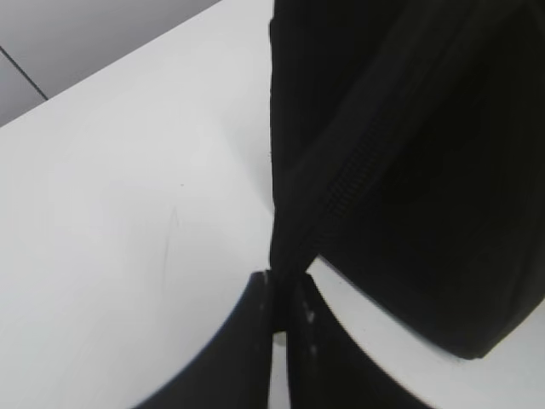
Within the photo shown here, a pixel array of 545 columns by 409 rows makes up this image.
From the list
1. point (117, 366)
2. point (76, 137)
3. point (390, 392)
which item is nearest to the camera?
point (390, 392)

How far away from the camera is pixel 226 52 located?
14.87 inches

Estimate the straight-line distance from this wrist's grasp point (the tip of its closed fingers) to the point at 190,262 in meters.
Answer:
0.152

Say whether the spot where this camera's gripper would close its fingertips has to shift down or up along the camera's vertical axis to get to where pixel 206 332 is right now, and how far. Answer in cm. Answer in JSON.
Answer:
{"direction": "down", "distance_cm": 4.7}

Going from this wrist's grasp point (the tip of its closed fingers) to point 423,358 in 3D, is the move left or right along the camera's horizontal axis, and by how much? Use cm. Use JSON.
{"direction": "right", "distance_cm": 7.3}

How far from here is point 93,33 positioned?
0.450 meters

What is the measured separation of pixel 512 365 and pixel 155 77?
33.1 cm

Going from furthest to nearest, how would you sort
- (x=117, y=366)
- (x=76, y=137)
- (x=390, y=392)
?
(x=76, y=137) > (x=117, y=366) > (x=390, y=392)

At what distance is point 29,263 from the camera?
11.32 inches

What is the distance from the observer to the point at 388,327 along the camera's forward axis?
0.737ft

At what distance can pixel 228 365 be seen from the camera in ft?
0.240

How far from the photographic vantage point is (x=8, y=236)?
0.305 m

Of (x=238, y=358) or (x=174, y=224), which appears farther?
(x=174, y=224)

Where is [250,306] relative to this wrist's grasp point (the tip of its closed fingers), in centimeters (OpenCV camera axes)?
(-0.8, -0.6, -2.4)

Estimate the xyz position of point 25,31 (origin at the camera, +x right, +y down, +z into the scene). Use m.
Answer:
(-0.242, -0.156, 0.407)

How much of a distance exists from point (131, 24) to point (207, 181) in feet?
0.893

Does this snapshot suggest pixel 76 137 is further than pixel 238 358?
Yes

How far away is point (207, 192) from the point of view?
0.292 meters

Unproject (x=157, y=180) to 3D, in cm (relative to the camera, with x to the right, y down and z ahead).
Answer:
(-8.5, -0.9, 30.3)

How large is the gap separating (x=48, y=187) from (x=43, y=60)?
187 millimetres

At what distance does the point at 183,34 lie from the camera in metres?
0.401

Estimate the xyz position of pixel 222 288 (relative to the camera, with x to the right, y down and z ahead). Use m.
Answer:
(-0.031, 0.057, 0.249)

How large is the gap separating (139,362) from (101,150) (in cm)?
17.2

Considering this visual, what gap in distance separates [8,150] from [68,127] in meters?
0.056

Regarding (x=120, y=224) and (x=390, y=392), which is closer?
(x=390, y=392)

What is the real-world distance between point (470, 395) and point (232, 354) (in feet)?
0.552

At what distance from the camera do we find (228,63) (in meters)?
0.369
